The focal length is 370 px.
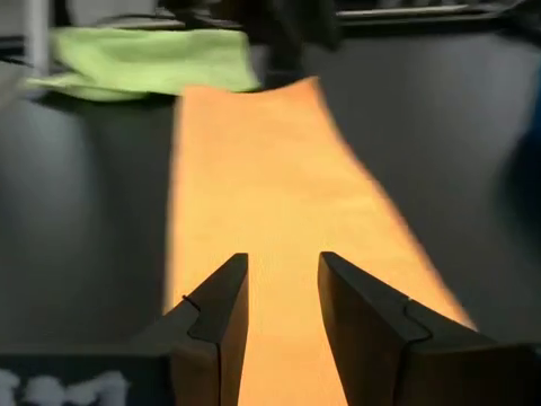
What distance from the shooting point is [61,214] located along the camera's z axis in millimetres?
257

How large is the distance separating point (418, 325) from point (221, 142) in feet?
0.94

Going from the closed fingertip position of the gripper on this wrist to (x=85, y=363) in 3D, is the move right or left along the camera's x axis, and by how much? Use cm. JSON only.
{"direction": "left", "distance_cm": 2.1}

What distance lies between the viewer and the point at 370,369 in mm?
72

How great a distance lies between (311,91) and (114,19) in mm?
436

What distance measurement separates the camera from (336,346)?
0.09 metres

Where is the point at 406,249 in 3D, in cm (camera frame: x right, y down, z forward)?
(8.2, 2.9, 22.8)

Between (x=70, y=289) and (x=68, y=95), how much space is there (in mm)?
320

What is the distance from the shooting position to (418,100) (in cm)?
40.0

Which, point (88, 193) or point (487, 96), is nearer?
point (88, 193)

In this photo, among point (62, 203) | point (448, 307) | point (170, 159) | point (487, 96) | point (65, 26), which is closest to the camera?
point (448, 307)

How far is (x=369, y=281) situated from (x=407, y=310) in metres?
0.01

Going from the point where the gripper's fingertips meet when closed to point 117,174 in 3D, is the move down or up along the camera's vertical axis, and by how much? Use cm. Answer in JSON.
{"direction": "up", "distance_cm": 4.4}

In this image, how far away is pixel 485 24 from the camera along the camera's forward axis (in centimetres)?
61.4

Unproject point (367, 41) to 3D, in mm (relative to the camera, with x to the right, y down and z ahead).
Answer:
(149, -250, 575)

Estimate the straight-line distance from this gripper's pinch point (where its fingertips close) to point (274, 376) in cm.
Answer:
8.0

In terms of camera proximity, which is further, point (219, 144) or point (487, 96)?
point (487, 96)

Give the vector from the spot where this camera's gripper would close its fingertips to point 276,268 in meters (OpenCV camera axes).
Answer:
(0.000, 0.019, 0.104)

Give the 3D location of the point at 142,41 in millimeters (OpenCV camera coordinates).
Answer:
(-184, -232, 513)

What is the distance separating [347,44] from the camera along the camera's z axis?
0.56m

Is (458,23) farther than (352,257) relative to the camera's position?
Yes

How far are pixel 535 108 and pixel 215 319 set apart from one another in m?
0.37

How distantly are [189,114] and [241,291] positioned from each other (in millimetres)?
326

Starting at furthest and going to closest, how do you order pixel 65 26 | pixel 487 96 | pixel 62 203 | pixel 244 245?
pixel 65 26, pixel 487 96, pixel 62 203, pixel 244 245

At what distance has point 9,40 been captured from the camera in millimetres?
572

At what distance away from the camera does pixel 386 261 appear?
0.22 metres

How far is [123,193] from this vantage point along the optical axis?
276mm
